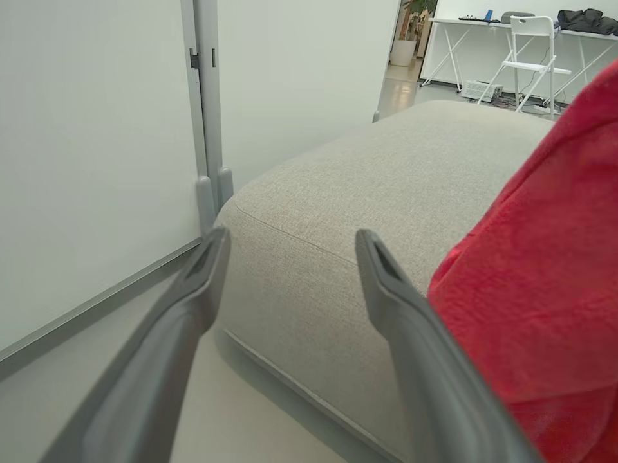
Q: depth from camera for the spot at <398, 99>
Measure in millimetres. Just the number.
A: 3271
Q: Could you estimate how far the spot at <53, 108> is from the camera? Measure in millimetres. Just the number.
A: 405
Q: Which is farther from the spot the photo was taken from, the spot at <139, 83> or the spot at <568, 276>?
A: spot at <139, 83>
